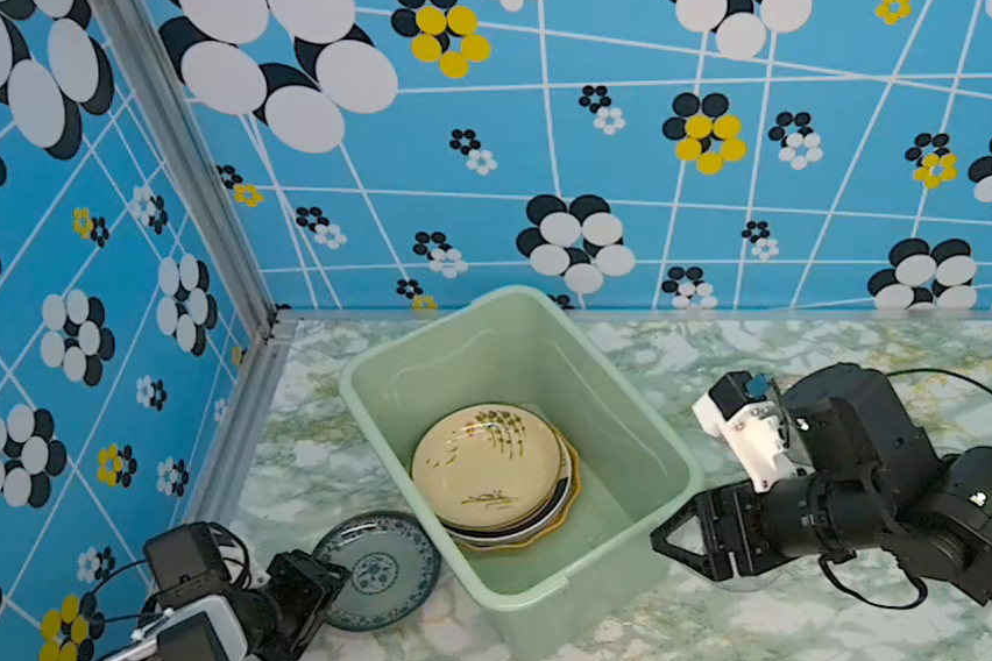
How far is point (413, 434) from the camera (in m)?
1.028
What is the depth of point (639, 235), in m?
1.180
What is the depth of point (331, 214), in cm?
114.4
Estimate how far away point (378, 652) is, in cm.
92.1
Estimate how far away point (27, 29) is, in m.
0.789
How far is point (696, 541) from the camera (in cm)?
99.8
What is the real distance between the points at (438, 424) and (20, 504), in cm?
41.9
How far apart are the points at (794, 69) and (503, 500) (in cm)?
60.2
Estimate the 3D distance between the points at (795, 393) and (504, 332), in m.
0.500
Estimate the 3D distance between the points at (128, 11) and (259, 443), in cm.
51.0
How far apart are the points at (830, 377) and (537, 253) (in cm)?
70.1
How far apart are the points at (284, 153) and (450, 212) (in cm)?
21.2
